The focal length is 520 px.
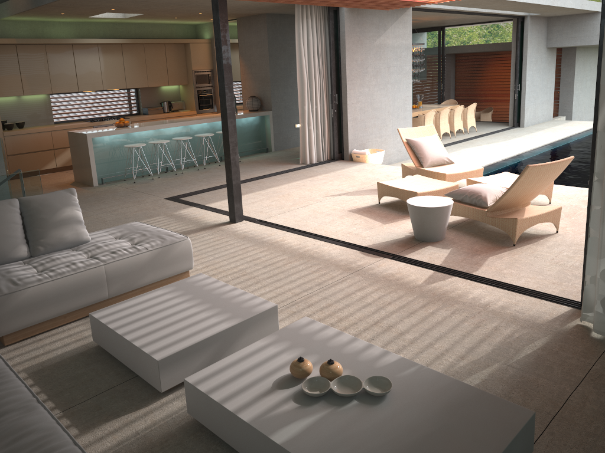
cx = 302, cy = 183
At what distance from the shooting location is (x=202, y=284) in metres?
3.90

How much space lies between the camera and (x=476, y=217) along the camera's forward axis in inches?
216

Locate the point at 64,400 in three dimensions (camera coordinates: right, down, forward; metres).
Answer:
(-1.36, 1.25, 2.99)

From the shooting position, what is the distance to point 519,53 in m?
15.5

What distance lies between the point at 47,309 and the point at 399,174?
6.07 metres

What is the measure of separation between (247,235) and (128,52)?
721cm

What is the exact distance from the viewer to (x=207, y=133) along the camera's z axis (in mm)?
10216

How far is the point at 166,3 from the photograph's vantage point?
8.76 meters

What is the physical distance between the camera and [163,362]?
9.55 ft

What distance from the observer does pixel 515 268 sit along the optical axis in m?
4.59

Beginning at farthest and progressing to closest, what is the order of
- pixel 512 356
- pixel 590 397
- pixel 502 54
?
1. pixel 502 54
2. pixel 512 356
3. pixel 590 397

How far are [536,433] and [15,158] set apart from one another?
9.89 m

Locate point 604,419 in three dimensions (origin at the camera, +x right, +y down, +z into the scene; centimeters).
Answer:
(151, 119, 261)

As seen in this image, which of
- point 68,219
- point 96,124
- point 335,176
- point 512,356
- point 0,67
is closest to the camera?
point 512,356

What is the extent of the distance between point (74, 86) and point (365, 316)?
29.5 feet

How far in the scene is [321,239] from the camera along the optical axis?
5.53m

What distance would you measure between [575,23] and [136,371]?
1659 centimetres

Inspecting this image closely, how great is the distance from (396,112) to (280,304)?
25.3ft

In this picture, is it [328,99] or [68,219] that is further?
[328,99]

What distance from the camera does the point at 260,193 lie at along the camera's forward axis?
7848 mm

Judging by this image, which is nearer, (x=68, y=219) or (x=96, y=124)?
(x=68, y=219)

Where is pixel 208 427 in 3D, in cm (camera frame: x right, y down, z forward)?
(-47, 123, 261)

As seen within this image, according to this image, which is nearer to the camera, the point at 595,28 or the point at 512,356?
the point at 512,356
